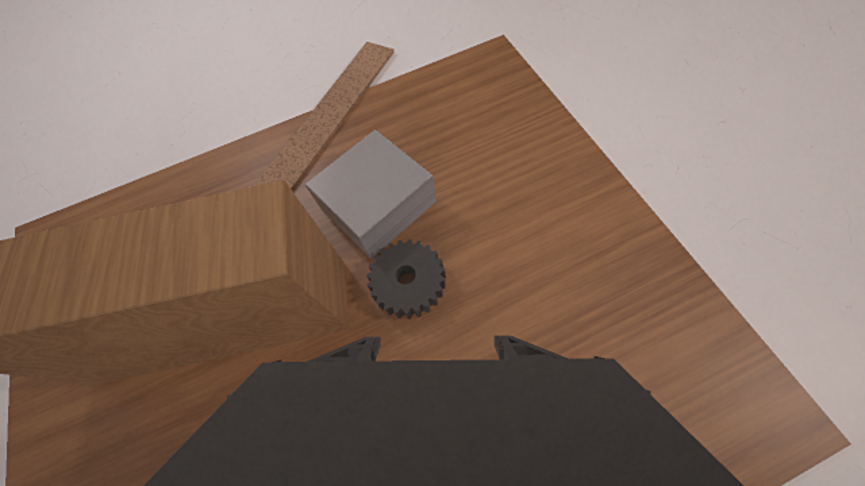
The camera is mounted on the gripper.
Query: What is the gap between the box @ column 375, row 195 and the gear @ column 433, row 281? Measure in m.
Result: 0.006
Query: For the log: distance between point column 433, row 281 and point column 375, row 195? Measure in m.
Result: 0.076
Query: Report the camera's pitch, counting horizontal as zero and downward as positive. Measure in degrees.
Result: 64
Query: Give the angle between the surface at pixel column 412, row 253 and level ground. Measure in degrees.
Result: 0
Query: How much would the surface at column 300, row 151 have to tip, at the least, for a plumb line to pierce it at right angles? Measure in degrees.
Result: 0
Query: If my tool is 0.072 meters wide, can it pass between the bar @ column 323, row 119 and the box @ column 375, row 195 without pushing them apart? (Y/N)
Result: N
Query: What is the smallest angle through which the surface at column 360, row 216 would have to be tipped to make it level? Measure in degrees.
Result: 0
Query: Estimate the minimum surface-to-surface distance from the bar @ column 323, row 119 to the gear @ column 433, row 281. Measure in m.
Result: 0.103
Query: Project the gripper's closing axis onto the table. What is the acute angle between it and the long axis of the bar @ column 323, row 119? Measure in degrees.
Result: 63
